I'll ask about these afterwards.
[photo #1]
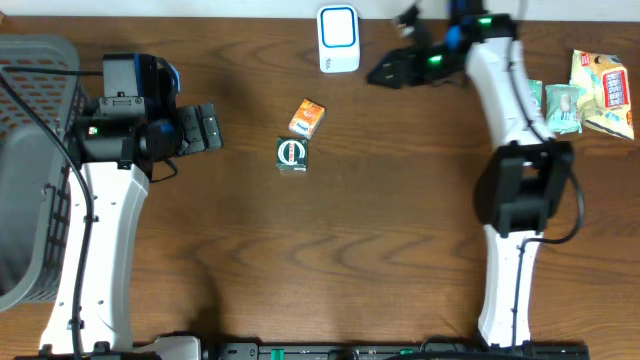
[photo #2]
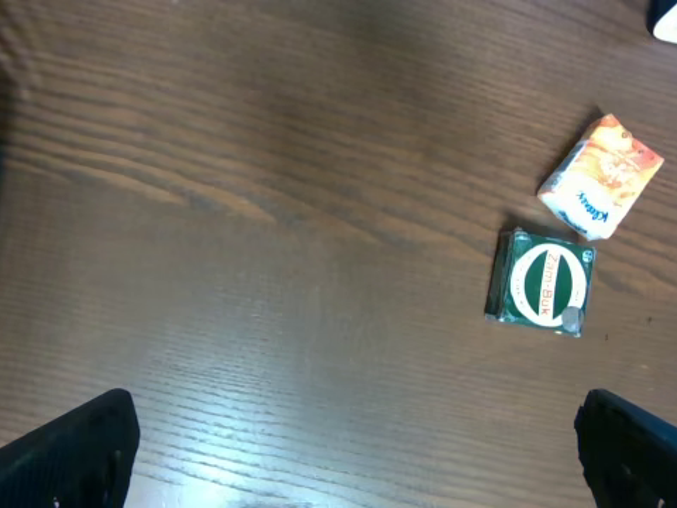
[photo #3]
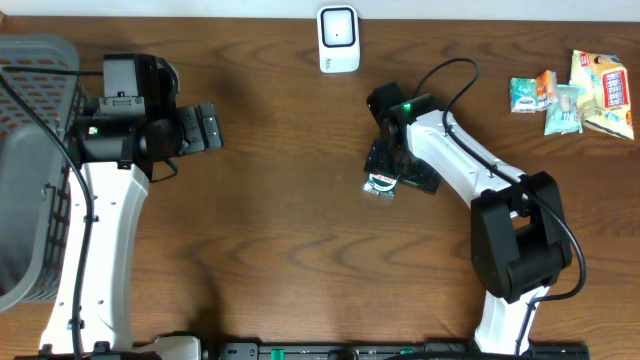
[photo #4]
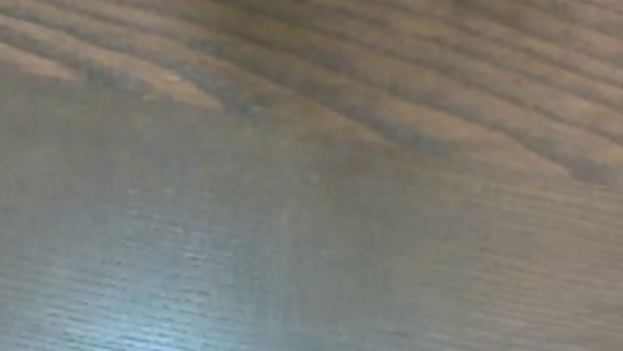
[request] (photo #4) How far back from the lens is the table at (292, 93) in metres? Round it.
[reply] 0.32
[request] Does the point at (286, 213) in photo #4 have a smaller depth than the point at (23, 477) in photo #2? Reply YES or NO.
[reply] NO.
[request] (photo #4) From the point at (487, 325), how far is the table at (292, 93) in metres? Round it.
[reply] 0.14
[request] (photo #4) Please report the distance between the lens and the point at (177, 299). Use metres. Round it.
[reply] 0.31
